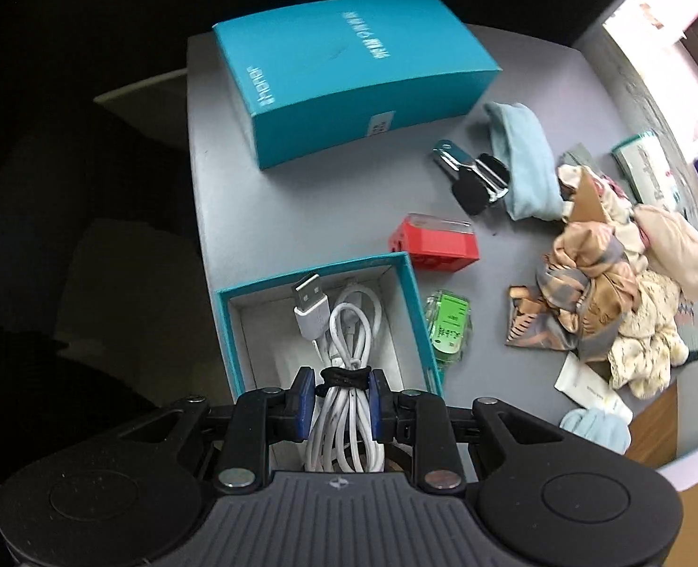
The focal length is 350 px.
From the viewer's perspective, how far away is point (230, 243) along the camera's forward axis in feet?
0.623

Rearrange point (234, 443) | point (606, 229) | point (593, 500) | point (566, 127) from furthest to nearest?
1. point (566, 127)
2. point (606, 229)
3. point (234, 443)
4. point (593, 500)

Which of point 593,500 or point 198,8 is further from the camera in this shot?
point 198,8

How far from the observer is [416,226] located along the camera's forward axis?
0.579 ft

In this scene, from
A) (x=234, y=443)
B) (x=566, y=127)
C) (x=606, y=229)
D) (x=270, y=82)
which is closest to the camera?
(x=234, y=443)

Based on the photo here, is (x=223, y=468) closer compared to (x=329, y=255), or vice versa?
(x=223, y=468)

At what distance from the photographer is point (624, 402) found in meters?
0.215

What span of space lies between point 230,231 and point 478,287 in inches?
6.01

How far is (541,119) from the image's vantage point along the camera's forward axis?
0.254 metres

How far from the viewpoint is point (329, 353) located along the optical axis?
0.176 m

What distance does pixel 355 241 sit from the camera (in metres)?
0.202

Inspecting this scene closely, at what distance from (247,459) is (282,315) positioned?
0.126 m

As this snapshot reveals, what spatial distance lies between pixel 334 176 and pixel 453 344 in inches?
4.76

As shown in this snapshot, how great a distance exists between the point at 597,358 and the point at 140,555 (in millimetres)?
256

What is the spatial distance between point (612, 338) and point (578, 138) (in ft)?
0.650

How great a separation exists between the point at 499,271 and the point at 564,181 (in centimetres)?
9.2

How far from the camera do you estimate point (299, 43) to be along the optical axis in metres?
0.161

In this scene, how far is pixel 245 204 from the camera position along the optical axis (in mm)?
195

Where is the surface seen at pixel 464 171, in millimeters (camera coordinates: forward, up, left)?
(200, 69, -71)

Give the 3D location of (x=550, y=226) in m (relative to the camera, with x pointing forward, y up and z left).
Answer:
(0.226, 0.042, -0.149)

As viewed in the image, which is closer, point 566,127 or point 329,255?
point 329,255

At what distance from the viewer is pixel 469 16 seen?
26.0 cm

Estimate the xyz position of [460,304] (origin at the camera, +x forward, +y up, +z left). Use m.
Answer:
(0.190, -0.011, -0.063)
